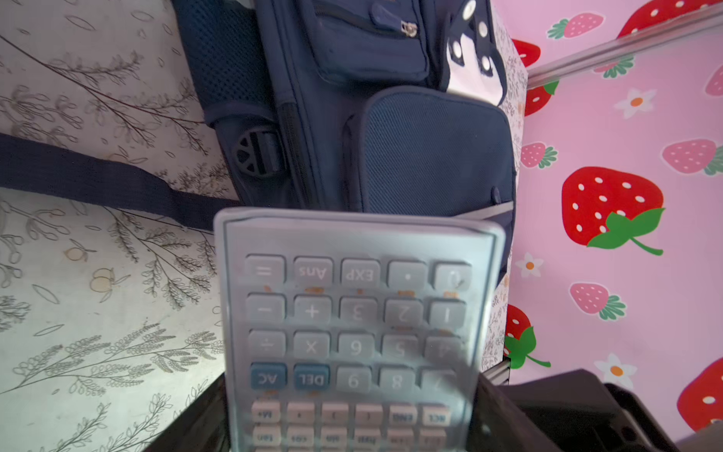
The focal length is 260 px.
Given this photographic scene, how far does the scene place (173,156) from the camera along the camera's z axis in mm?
171

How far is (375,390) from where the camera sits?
70 millimetres

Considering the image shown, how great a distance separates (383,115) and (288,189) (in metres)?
0.084

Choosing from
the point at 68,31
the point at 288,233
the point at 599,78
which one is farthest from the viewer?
the point at 599,78

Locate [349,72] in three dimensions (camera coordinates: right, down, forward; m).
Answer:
(-0.009, -0.101, 0.186)

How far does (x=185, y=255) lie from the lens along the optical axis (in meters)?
0.177

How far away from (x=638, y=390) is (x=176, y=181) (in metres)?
0.842

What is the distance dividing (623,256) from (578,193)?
158 millimetres

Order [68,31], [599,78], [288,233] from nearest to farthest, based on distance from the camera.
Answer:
[288,233]
[68,31]
[599,78]

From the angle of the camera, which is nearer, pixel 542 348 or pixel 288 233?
pixel 288 233

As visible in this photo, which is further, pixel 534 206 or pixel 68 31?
pixel 534 206

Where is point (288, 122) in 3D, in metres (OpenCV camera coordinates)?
(-0.050, -0.065, 0.175)

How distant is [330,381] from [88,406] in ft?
0.599

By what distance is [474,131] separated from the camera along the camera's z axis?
10.50 inches

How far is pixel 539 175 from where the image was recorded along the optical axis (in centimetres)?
71.3

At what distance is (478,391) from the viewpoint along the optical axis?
0.257 feet

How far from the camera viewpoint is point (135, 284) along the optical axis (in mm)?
158

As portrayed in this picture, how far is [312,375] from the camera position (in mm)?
67

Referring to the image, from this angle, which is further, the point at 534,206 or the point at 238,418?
the point at 534,206

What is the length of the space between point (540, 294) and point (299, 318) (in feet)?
2.554

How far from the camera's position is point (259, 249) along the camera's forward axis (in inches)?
2.40

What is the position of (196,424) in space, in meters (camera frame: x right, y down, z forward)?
(-0.037, 0.042, 0.055)

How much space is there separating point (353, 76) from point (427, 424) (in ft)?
0.636
